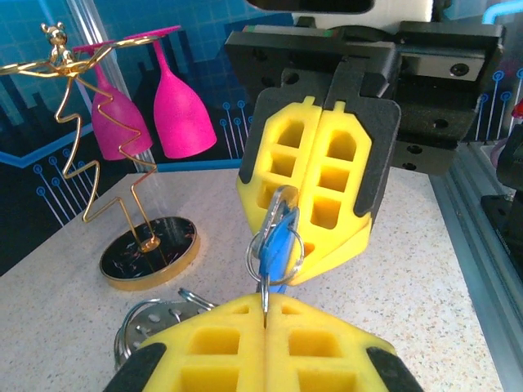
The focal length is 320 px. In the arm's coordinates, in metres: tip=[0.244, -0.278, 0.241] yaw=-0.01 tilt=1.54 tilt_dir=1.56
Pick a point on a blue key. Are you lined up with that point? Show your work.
Blue key: pixel (278, 246)
Spot straight below the gripper: below the picture
Offset right in the picture: about 0.007 m
Offset up in the picture: about 0.012 m
Picture right, in the arm's axes = (cos(yaw), sin(yaw)) = (cos(-0.01), sin(-0.01)) = (1.000, -0.010)
Picture up, in the arm's axes = (-sin(yaw), cos(yaw)) = (0.010, 1.000)
Move = offset right * picture right + offset up * picture up = 0.007 * (1.000, -0.010) + 0.012 * (0.010, 1.000) = (0.007, 0.012) m
Goal = tip + move = (0.244, -0.278) + (0.007, 0.012) = (0.251, -0.266) m
Length of the move = sqrt(0.007^2 + 0.012^2) = 0.014 m
Lined up (within 0.02 m)? 0.014 < 0.02, so yes
